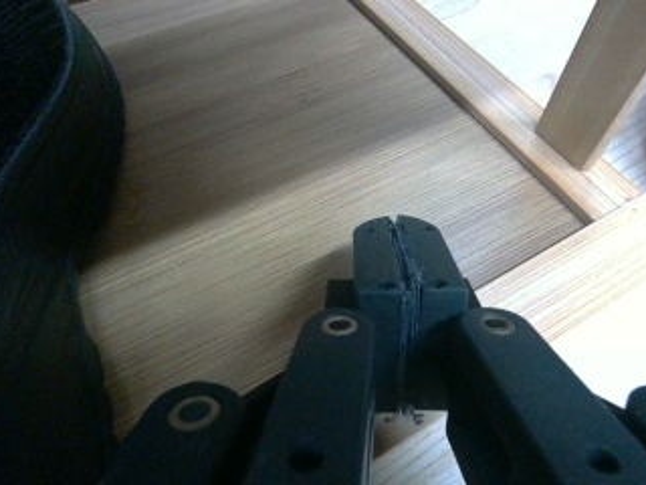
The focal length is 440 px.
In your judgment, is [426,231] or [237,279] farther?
[237,279]

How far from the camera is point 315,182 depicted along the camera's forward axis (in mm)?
133

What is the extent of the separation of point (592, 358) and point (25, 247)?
0.128 meters

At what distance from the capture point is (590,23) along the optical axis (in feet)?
0.334

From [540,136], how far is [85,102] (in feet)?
0.441

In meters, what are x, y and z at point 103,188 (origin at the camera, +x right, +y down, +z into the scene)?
(-0.064, -0.016, 0.133)

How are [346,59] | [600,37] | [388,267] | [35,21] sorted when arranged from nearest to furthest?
1. [388,267]
2. [600,37]
3. [35,21]
4. [346,59]

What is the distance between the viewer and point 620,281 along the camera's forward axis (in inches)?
4.17

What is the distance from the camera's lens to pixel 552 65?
16.7 centimetres

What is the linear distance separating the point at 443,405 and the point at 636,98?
90 mm

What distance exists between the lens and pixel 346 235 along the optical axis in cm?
12.2

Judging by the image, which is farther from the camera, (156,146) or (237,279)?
(156,146)

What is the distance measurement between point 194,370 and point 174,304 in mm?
19

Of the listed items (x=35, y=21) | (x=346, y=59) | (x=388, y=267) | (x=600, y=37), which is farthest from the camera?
(x=346, y=59)

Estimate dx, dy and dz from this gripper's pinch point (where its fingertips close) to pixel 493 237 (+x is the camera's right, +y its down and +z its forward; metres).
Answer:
(0.030, -0.009, 0.006)

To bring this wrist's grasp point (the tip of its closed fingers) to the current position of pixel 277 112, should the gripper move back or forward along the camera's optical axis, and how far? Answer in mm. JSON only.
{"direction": "forward", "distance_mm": 37}

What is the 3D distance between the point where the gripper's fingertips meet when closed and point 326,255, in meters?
0.018

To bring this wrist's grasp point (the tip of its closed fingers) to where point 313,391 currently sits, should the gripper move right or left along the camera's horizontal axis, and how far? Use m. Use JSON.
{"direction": "left", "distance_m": 0.018}

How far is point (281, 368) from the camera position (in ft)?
0.337

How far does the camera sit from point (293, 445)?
4.9cm

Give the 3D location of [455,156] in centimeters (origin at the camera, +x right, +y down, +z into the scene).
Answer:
(4.2, -2.7, 13.5)

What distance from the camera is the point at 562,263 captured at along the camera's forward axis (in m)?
0.109

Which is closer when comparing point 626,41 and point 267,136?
point 626,41

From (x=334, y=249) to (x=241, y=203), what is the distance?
32 millimetres

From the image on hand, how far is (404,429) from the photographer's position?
0.087 metres

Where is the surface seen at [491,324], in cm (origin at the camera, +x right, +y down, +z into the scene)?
(2.8, 1.3, 7.0)

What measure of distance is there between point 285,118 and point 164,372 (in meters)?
0.088
